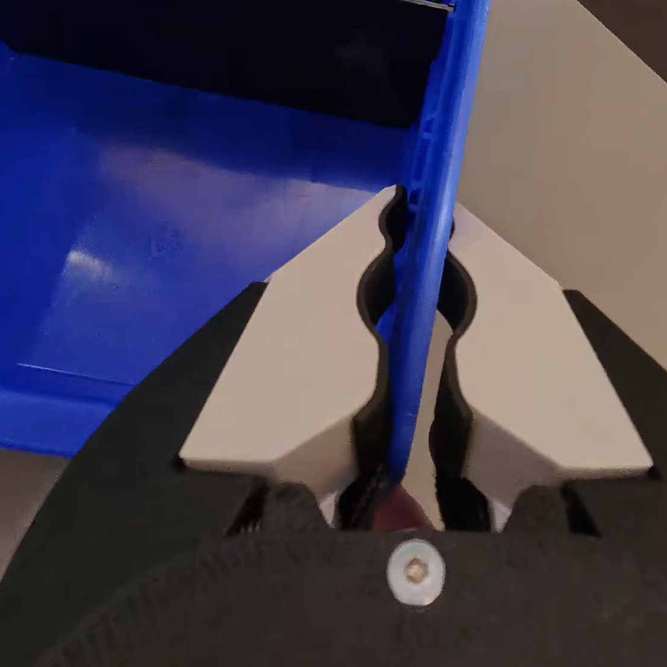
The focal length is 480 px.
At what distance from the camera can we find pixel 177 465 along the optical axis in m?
0.07

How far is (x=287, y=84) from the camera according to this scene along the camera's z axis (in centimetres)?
19.0

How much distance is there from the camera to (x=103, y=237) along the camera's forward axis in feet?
0.69

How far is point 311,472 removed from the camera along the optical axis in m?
0.07

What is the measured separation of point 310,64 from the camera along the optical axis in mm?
173

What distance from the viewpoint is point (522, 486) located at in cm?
6.8

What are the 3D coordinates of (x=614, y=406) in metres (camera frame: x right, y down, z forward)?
(0.042, 0.011, 0.069)

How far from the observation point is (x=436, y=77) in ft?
0.46

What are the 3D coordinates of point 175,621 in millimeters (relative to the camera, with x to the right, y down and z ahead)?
(-14, 26, 55)

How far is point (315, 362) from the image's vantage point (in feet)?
0.27

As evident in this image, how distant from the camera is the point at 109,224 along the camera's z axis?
0.21 metres

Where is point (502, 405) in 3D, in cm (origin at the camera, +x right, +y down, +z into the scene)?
(2.6, 1.0, 7.2)

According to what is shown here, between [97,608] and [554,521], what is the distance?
5.0cm
